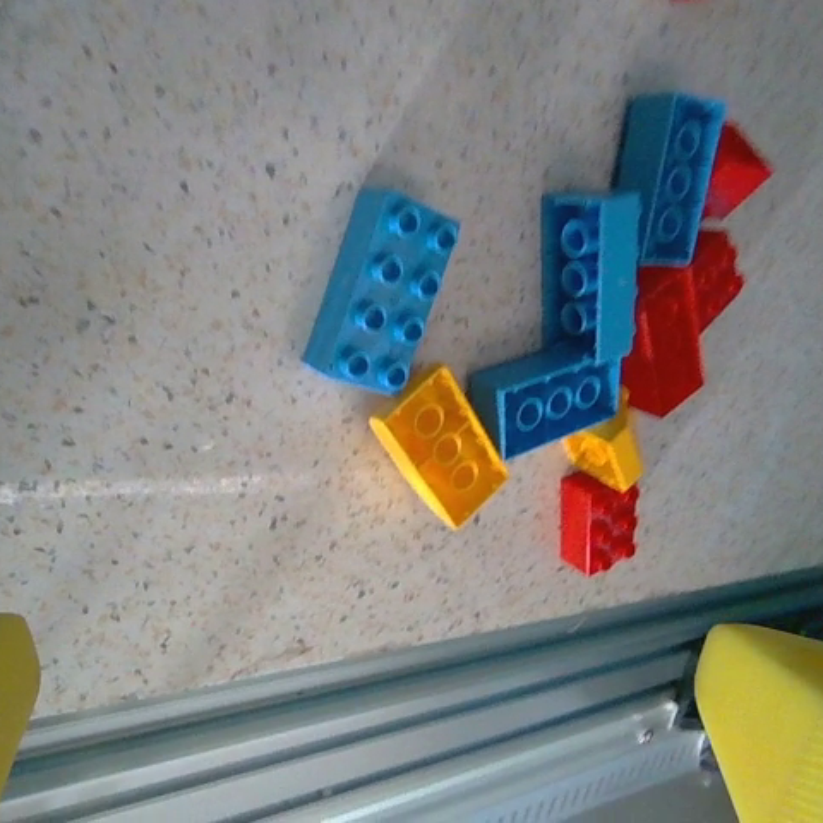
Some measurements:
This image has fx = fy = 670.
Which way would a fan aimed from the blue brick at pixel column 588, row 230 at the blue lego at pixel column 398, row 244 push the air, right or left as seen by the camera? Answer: left
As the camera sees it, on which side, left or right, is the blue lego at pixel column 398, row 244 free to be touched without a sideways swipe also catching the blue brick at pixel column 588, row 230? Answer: left
